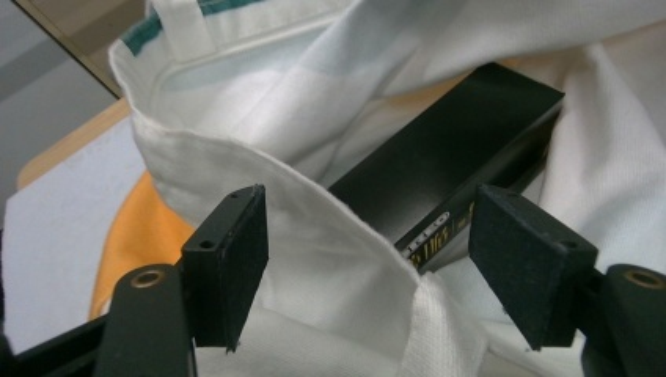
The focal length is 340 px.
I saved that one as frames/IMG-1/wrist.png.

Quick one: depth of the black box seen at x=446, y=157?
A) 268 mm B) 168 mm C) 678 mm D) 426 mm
B
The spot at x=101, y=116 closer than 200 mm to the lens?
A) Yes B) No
B
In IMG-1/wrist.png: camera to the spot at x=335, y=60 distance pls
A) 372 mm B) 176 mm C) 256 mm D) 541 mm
B
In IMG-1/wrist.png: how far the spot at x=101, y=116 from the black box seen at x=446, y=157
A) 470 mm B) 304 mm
A
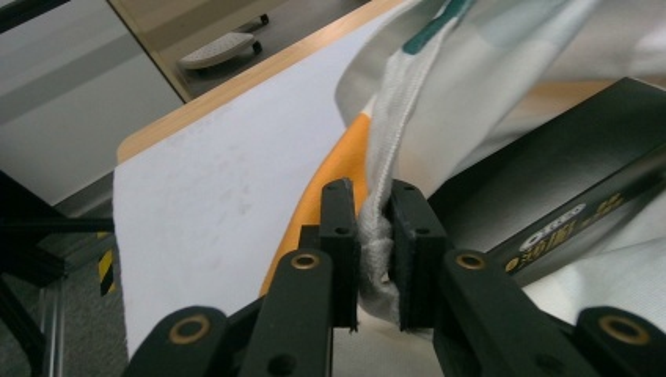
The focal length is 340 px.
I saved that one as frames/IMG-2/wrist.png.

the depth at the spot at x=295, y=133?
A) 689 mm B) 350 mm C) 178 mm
B
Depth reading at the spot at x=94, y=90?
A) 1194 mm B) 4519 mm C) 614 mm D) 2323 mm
A
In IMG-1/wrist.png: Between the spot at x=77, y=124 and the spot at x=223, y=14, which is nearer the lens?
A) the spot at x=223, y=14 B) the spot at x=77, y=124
A
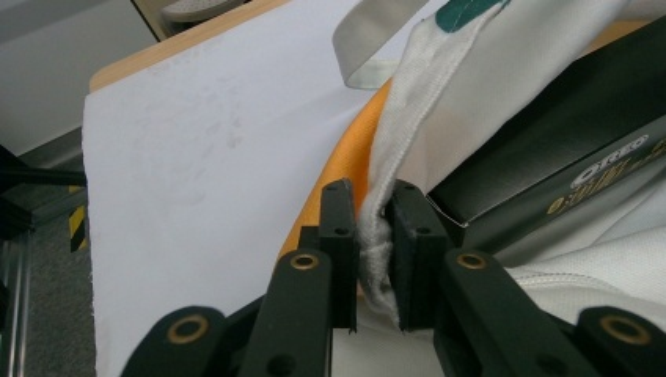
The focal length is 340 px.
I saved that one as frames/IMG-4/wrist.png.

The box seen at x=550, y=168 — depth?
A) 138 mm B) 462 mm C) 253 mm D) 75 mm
A
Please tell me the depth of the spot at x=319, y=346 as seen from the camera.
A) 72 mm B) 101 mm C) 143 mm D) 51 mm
D
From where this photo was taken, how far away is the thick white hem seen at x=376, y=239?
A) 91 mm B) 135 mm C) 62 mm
A
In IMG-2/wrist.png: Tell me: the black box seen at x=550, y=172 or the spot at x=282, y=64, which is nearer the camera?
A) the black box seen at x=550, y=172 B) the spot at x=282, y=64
A
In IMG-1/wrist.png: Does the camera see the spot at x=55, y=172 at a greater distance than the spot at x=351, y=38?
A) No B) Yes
B
